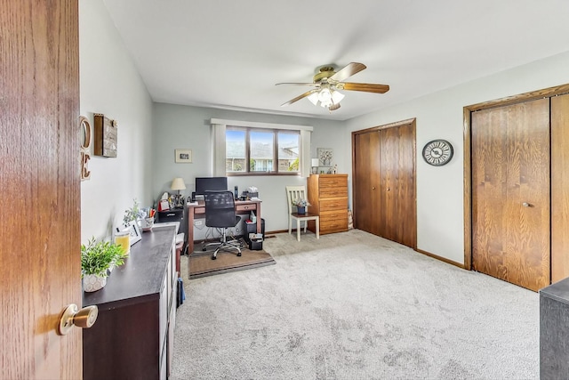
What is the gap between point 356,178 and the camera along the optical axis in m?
5.28

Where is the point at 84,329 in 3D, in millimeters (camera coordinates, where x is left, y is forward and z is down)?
(850, 1025, 594)

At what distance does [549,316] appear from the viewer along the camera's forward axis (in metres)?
0.95

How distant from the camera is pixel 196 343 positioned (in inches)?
72.7

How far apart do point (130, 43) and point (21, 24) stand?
2236 millimetres

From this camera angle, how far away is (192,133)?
4246mm

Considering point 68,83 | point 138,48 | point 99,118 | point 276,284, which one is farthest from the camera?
point 276,284

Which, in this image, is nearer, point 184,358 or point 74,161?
point 74,161

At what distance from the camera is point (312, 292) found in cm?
262

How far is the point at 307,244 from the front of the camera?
14.1 feet

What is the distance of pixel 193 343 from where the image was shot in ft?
6.06

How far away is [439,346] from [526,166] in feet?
7.29

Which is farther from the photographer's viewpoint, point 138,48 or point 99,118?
point 138,48

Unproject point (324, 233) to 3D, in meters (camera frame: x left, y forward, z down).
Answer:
(-0.79, 4.83, 0.87)

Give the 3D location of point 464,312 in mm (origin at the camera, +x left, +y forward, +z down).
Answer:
(-1662, 2223, 1132)

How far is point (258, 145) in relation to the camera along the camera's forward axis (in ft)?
15.5

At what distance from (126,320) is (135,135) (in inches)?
84.9

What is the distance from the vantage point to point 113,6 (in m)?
1.73

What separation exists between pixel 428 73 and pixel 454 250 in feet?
7.74

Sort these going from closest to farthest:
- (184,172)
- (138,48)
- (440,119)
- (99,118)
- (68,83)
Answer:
(68,83) < (99,118) < (138,48) < (440,119) < (184,172)

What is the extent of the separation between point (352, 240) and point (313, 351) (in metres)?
2.90

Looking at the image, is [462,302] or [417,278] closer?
[462,302]

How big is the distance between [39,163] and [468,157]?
394 centimetres
